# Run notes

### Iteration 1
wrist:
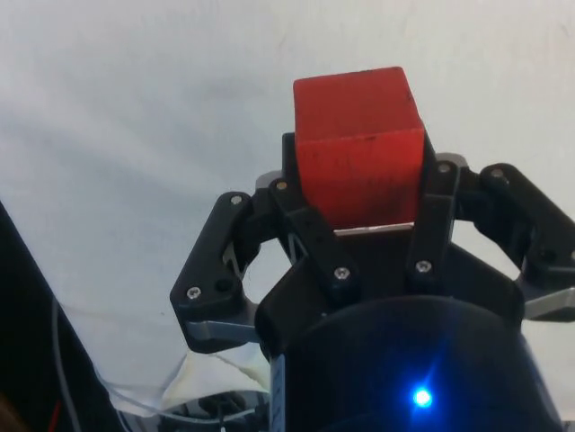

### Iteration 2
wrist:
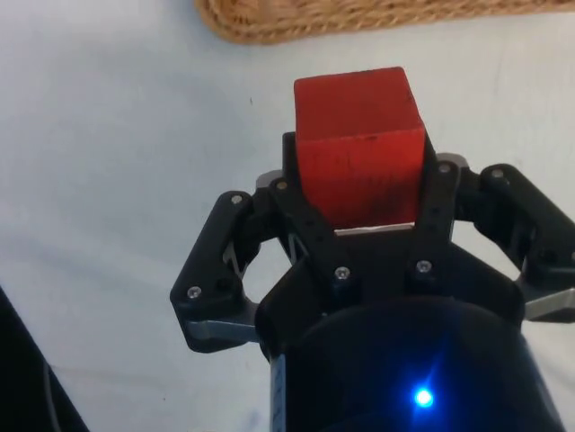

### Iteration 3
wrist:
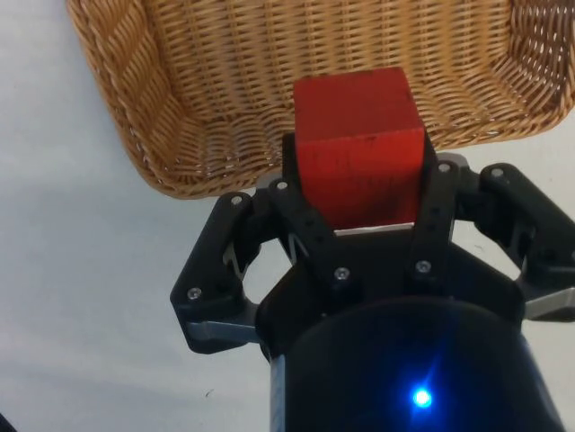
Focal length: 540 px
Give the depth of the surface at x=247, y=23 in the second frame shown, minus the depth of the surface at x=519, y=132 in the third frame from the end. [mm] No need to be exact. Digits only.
-152
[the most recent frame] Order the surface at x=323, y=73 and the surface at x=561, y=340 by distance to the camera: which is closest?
surface at x=323, y=73
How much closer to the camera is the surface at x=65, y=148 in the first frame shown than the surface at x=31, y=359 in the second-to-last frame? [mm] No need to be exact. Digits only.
260
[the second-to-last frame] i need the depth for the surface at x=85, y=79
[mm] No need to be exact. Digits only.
447
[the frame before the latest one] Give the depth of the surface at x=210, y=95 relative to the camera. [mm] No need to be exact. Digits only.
460
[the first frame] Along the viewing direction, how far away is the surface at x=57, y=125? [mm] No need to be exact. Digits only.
511
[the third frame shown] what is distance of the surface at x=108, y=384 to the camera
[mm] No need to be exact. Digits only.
605
